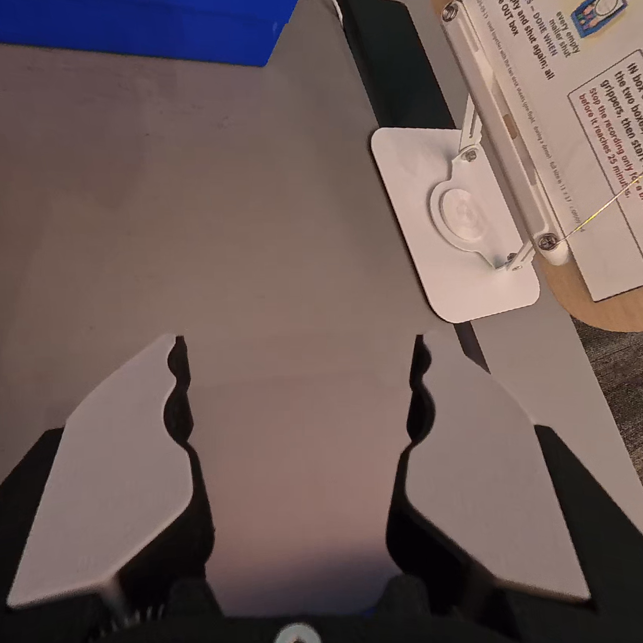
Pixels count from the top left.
- please estimate depth for the bare grey table at [128, 209]
[metres]
- about 0.331 m
- What depth does the camera see point [200, 7] at, in metres?
- about 0.358 m
- depth check: point [151, 170] vs point [422, 242], which is farther
- point [422, 242]
- In terms of distance from the camera, by what margin does point [554, 276] exceed point [530, 590], in metres?
- about 0.256 m
- the depth at point [546, 559], in metres?
- about 0.062 m
